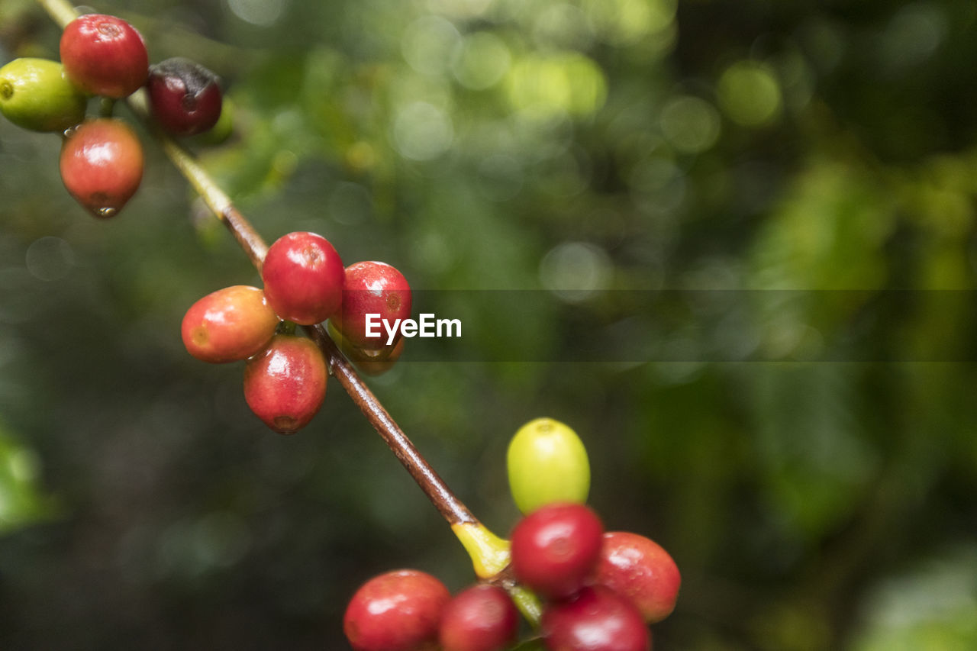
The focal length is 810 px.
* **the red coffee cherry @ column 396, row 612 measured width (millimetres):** 11
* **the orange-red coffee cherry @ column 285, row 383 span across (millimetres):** 13
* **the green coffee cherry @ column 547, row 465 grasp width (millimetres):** 12
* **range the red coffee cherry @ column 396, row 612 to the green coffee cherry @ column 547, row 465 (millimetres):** 30
